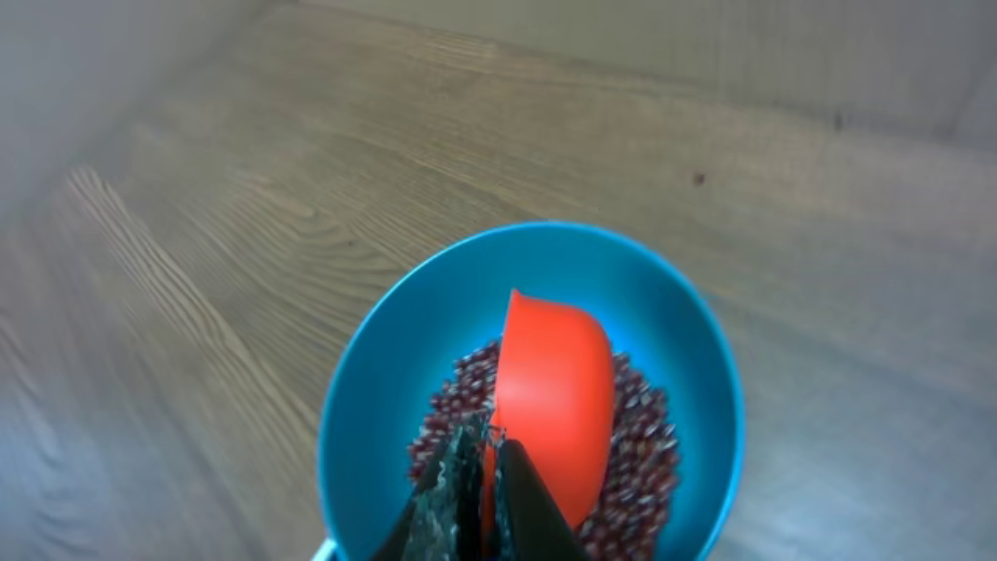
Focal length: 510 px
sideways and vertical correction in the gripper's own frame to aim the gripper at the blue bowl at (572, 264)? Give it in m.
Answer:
right by 0.036 m; down by 0.024 m
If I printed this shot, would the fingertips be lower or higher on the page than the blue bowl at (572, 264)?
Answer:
lower
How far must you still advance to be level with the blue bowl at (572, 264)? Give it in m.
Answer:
0.152 m
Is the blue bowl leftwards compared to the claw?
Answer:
no
